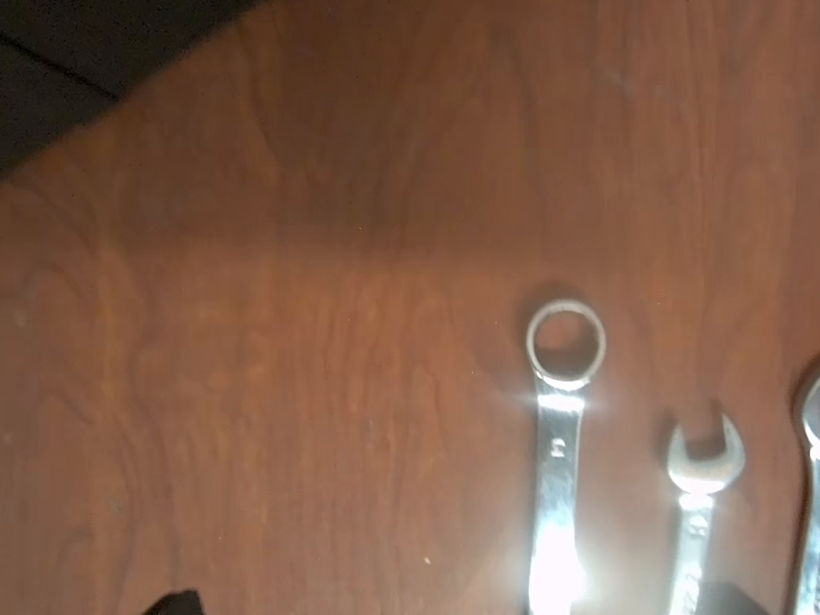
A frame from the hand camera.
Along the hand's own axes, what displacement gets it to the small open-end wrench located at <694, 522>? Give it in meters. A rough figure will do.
0.09 meters right, 0.08 meters down, 0.08 meters forward
